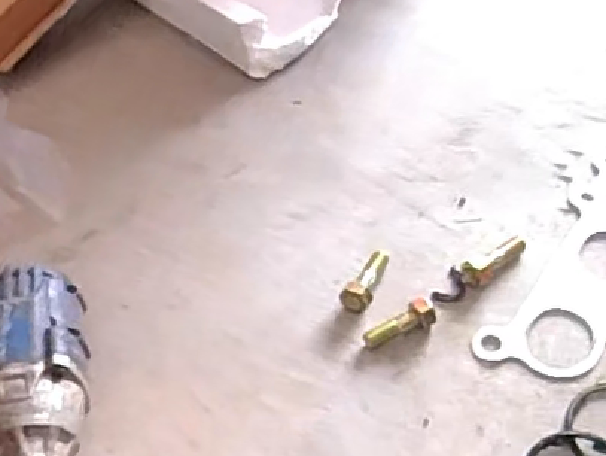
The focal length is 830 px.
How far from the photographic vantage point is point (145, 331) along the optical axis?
544mm

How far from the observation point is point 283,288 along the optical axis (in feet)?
1.823

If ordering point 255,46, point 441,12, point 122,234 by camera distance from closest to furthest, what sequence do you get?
point 122,234
point 255,46
point 441,12

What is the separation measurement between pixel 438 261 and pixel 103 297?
0.226m

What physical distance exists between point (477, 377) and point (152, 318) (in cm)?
21.3

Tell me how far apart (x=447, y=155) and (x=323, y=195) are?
10.0 cm

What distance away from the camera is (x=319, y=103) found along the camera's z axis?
680mm

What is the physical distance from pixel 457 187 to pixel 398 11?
22.6cm

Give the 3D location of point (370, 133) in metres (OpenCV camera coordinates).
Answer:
(0.052, -0.073, 0.649)

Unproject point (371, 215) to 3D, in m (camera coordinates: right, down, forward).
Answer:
(0.049, -0.009, 0.594)

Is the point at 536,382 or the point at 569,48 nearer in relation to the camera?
the point at 536,382

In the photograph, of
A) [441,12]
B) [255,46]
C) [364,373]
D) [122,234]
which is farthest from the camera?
[441,12]

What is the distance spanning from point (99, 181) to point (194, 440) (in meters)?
0.249

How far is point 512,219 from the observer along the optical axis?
57.8 cm

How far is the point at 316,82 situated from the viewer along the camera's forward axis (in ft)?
2.287

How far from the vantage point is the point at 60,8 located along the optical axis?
28.82 inches

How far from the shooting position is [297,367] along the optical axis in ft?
1.681

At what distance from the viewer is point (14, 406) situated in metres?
0.440

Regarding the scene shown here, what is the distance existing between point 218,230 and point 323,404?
6.45 inches

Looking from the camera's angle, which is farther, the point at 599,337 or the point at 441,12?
the point at 441,12

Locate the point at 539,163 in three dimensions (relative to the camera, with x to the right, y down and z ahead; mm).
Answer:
(175, -48, 617)

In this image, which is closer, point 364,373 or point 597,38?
point 364,373

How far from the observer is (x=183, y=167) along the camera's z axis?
652 millimetres
